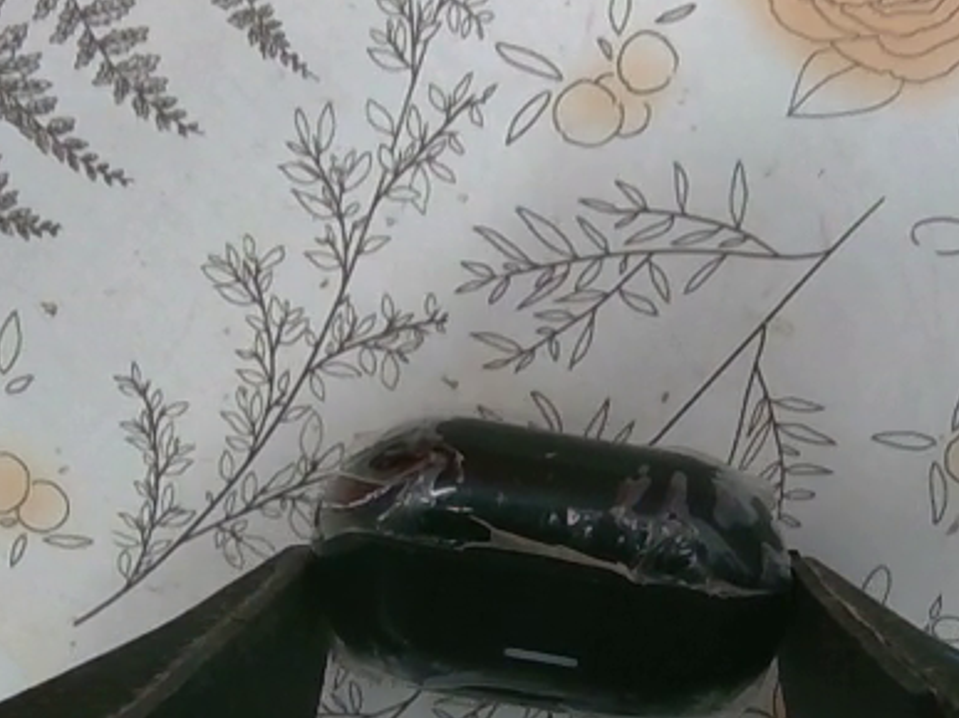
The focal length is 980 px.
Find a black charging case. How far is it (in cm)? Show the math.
Position in the image: (546, 528)
Endpoints: (319, 530), (784, 608)
Apparent size = √((784 − 319)² + (608 − 530)²) = 471 px
Actual size ≈ 6.3 cm
Distance = focal length × actual size / apparent size = 980 × 6.3 / 471 = 13.1 cm
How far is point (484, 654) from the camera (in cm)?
12.8
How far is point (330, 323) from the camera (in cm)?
14.3
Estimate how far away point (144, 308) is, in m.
0.142
